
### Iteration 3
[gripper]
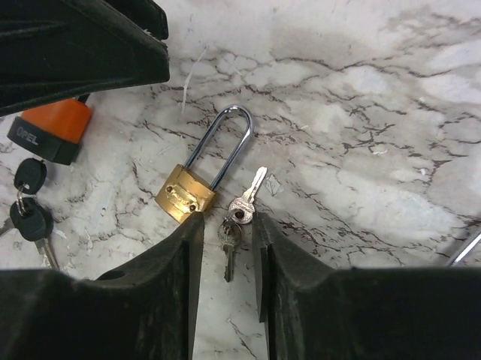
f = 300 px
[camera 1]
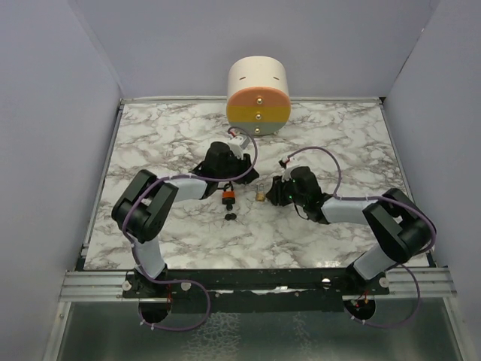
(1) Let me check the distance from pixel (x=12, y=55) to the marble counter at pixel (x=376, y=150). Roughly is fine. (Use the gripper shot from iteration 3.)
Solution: I get 152 mm.

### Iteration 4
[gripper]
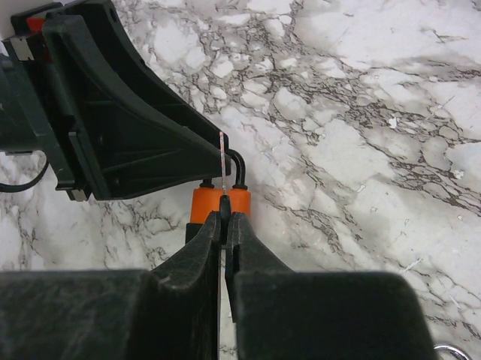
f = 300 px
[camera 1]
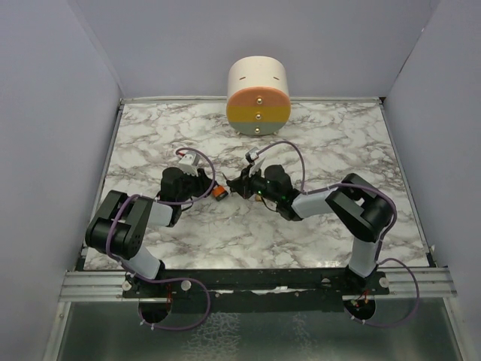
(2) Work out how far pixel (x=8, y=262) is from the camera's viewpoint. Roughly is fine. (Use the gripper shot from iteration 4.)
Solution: I'd estimate 293 mm.
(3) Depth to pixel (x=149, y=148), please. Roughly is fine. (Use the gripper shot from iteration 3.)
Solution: About 186 mm.
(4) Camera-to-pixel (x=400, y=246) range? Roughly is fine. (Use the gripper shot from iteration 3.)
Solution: About 141 mm.
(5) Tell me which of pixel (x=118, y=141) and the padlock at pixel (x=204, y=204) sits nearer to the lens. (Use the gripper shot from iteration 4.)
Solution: Pixel (x=118, y=141) is the nearer one.
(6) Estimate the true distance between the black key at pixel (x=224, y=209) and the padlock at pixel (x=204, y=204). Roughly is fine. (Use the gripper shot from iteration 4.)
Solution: 79 mm
